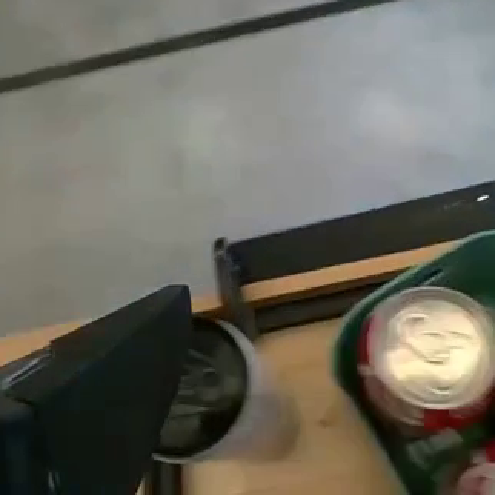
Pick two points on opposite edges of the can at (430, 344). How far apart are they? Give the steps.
Physical size ~ 6.4 cm
Edge pixels: (430, 288), (430, 432)
Apparent size = 432 - 288 = 144 px
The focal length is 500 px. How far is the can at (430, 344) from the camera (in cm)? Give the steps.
Depth = focal length * physical size / apparent size = 500 * 6.4 / 144 = 22.2 cm
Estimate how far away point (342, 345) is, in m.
0.272
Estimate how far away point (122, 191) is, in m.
1.425
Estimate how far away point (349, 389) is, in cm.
27.7
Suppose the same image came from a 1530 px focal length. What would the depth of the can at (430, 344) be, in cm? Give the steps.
Depth = focal length * physical size / apparent size = 1530 * 6.4 / 144 = 68.0 cm
